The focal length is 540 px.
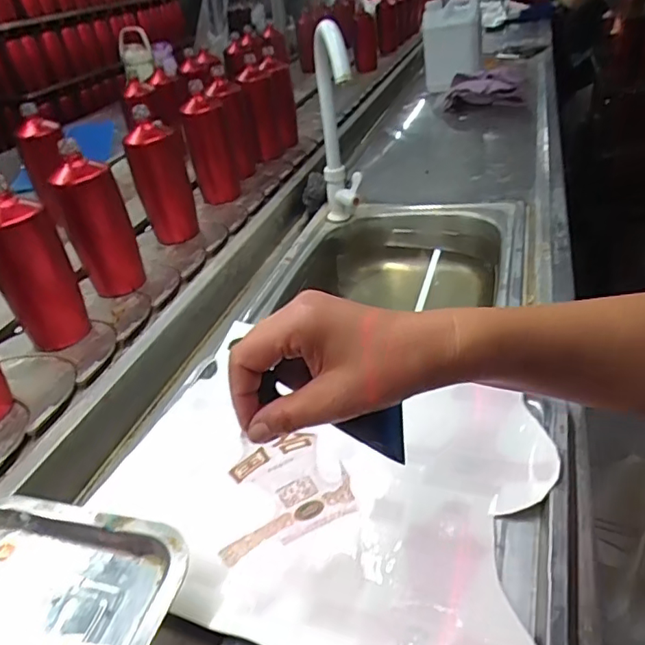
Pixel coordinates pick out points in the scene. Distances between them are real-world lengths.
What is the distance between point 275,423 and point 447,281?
61.5 centimetres

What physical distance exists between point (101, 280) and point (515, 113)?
1.087 meters

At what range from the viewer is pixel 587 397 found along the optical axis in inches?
13.56

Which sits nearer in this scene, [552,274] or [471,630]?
[471,630]

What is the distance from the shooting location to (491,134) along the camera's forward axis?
131.4 centimetres

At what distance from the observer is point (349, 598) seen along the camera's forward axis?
37.7cm

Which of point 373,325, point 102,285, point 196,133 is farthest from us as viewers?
point 196,133

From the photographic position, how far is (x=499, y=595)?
36.2 cm

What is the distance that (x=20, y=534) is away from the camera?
418 millimetres

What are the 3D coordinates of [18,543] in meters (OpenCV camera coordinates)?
(-0.229, 0.167, 0.413)

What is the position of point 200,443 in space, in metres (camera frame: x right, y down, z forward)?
(-0.124, 0.122, 0.552)

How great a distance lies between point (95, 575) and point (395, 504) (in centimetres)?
22.9

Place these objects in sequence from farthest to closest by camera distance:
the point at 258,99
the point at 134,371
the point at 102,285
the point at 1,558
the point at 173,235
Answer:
the point at 258,99 > the point at 173,235 > the point at 102,285 > the point at 134,371 > the point at 1,558

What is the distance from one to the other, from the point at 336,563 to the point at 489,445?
0.533ft

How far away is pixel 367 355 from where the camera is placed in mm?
288

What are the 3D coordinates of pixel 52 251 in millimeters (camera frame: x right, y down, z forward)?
(-329, -86, 664)

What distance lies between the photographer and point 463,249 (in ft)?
3.104

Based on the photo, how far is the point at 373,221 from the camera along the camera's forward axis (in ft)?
3.174

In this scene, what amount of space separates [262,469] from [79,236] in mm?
545

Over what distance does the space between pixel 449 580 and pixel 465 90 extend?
1.344 metres

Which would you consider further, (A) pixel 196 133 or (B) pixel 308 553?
(A) pixel 196 133

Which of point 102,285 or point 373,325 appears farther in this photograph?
point 102,285

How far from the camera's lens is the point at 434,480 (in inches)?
17.99
